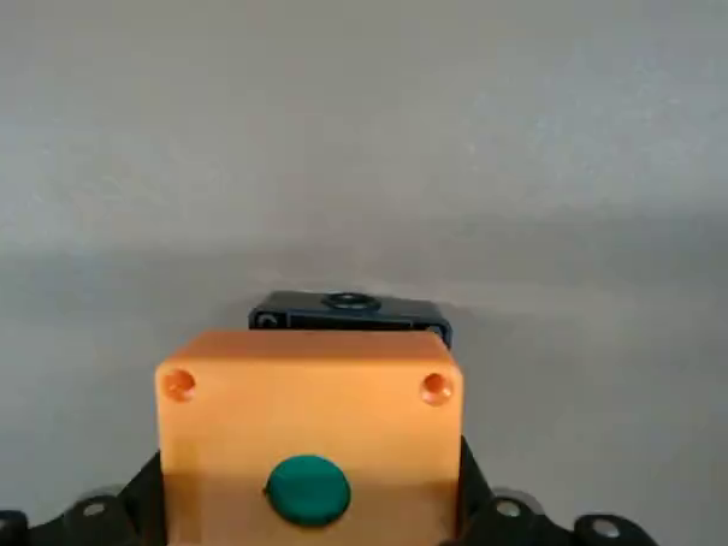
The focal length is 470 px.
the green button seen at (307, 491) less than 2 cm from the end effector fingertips No.
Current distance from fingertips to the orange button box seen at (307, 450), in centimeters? My estimate: 4.2 cm.
